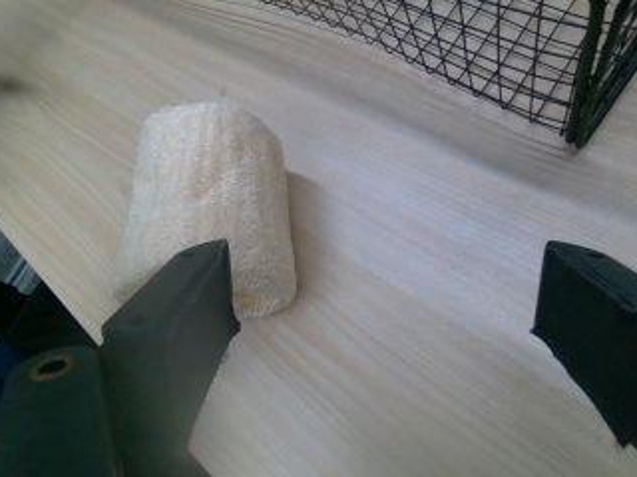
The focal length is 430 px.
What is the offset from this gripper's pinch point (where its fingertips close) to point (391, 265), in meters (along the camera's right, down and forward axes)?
(0.015, 0.005, 0.068)

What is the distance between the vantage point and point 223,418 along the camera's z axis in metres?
0.19

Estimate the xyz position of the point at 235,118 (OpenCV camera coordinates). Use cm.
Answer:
(-3.2, -4.8, 17.3)

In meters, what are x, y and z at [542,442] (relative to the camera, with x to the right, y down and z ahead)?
(0.075, 0.068, 0.140)

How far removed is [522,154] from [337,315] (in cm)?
10.1

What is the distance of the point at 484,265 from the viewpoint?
0.539 ft

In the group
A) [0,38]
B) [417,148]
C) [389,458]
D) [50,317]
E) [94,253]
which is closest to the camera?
[389,458]

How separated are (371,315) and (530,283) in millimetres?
63

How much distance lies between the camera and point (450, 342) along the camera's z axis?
0.16 m

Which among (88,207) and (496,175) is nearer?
(496,175)

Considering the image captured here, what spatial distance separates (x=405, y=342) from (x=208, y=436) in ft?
0.31

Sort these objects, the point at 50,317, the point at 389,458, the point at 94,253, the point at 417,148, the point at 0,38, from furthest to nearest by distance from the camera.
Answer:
the point at 0,38 > the point at 50,317 > the point at 94,253 > the point at 417,148 > the point at 389,458

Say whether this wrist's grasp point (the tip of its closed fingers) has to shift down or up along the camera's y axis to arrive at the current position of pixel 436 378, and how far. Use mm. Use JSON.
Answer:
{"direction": "down", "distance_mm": 46}

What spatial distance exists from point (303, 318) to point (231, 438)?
0.06 meters

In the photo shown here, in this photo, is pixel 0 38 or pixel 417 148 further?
pixel 0 38

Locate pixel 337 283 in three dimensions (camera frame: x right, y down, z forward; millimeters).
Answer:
(8, 19, 187)

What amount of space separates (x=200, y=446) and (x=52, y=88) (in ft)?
0.94

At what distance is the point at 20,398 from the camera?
57mm

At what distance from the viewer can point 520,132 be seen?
174 millimetres

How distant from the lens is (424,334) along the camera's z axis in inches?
6.52

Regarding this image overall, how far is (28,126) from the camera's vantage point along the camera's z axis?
0.33 metres

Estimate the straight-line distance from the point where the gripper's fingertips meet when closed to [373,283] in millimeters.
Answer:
70

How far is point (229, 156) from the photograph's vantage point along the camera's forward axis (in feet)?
0.55

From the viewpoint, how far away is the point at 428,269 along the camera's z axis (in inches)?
6.81

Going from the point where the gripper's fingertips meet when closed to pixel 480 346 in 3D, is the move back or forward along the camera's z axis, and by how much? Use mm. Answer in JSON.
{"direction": "forward", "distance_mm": 45}

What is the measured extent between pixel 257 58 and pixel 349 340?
170 millimetres

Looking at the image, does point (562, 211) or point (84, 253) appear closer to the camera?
point (562, 211)
